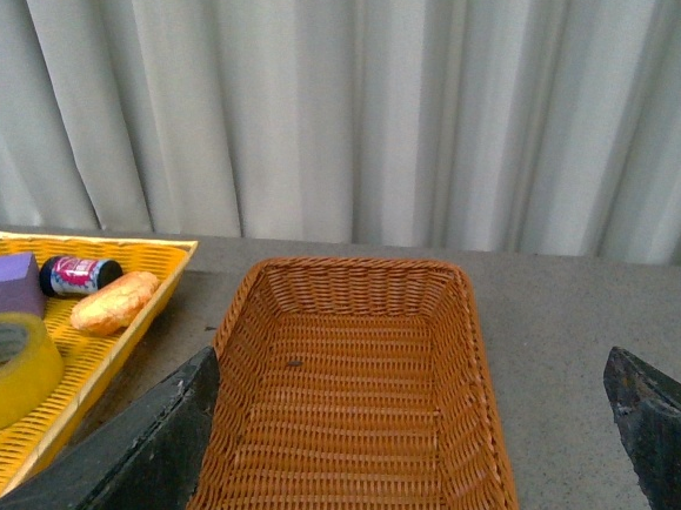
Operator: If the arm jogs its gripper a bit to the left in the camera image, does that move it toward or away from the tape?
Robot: toward
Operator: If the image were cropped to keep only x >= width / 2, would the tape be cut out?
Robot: yes
